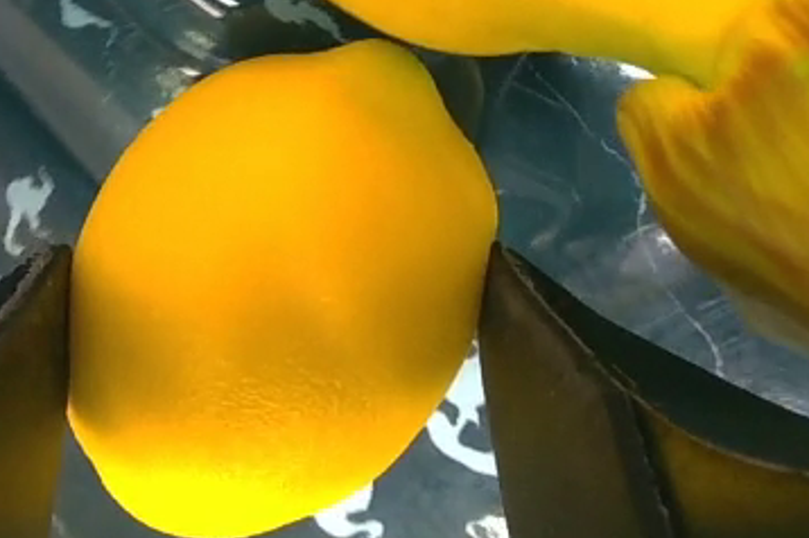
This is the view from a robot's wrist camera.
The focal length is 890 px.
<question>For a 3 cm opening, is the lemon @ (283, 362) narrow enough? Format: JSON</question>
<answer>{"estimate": false}</answer>
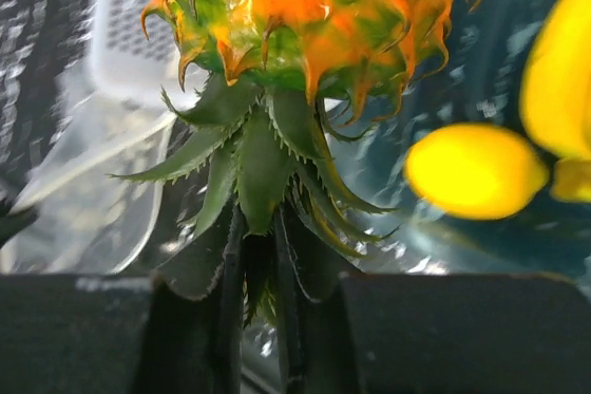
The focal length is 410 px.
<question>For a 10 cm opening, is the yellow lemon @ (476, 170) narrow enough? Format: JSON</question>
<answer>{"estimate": true}</answer>
